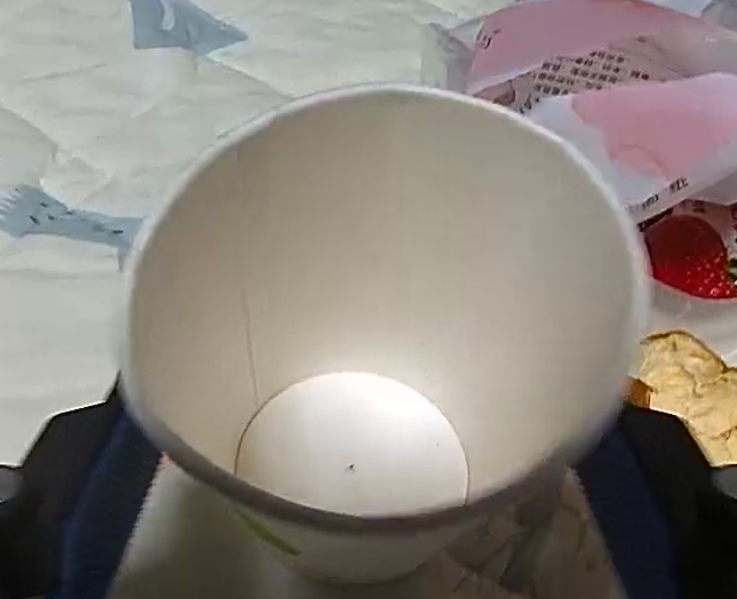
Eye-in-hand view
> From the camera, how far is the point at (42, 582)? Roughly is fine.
0.07 meters
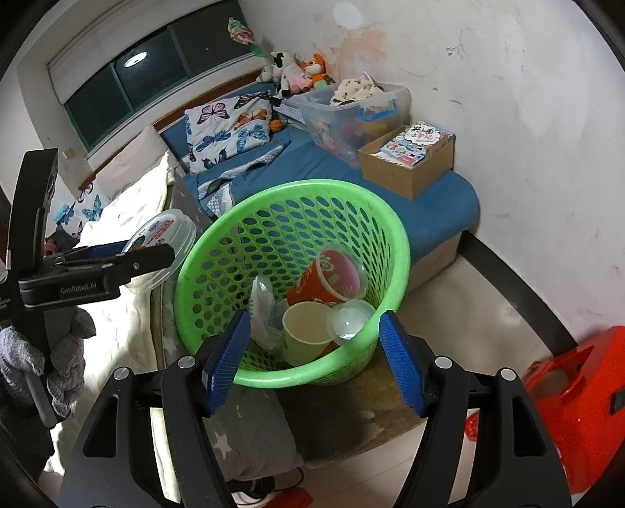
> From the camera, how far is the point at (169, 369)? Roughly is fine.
0.07 meters
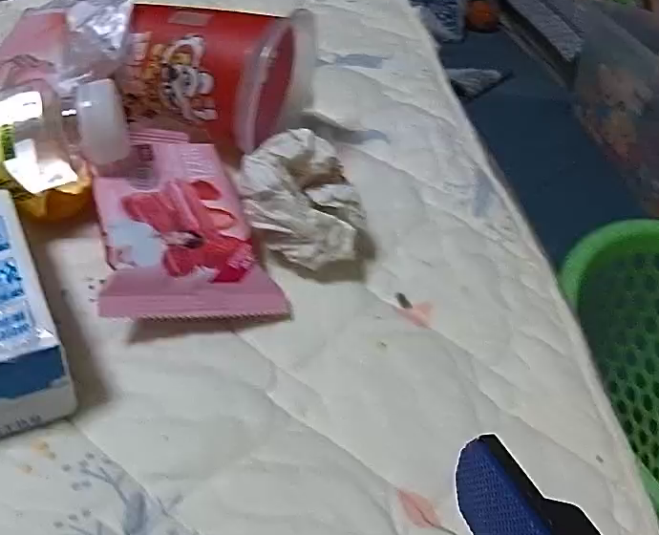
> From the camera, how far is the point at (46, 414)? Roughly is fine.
0.19 meters
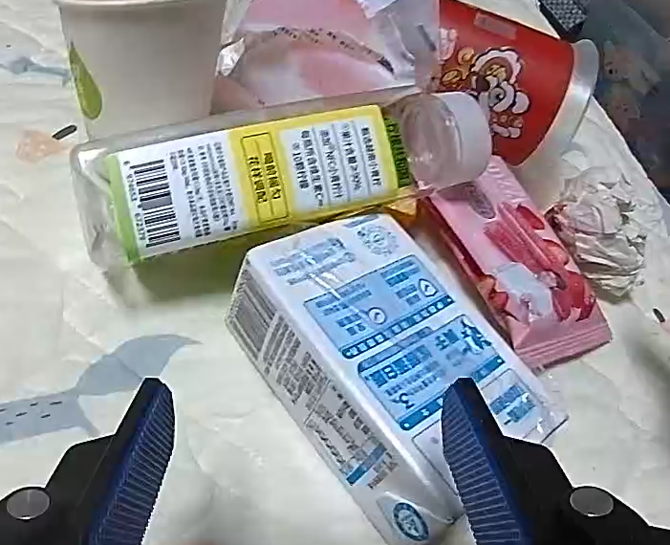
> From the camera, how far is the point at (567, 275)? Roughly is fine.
0.25 meters
